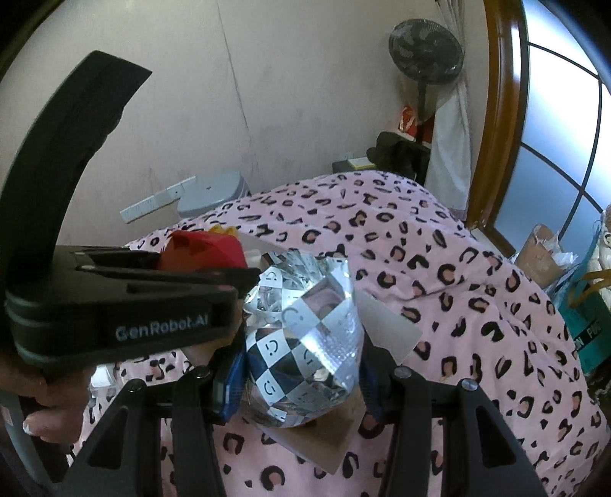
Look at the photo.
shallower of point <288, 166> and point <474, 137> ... Point <474, 137>
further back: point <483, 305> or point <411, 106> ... Point <411, 106>
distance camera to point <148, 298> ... 5.5 cm
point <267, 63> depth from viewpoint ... 75.6 cm
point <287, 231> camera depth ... 45.8 cm
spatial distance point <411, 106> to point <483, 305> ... 111.9 cm
